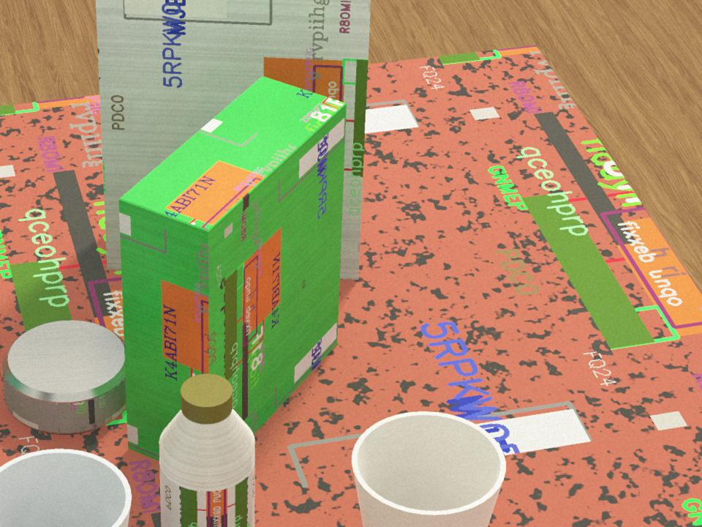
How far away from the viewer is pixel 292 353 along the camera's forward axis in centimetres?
140.7

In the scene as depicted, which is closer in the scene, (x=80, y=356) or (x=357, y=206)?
(x=80, y=356)

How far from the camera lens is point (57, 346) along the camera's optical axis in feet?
4.61

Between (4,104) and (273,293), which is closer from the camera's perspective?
(273,293)

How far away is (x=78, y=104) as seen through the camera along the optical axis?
1713 mm

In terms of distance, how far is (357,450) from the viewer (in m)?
1.26

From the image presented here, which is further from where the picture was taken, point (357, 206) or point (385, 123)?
point (385, 123)

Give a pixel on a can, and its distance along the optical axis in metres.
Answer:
[65, 377], 1.380 metres

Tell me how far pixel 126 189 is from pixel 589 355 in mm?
344

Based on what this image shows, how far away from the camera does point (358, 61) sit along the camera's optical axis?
1425mm

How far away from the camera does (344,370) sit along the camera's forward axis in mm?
1450

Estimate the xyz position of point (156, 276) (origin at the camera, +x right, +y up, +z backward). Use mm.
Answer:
(-118, -8, -1280)

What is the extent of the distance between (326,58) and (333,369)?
21.1cm

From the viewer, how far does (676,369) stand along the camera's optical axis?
1.46 m

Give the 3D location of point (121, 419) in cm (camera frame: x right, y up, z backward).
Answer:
(-15.2, -10.3, -140.2)

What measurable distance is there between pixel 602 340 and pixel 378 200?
0.746 ft

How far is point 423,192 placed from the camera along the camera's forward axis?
5.339ft

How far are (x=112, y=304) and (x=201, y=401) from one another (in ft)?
0.98
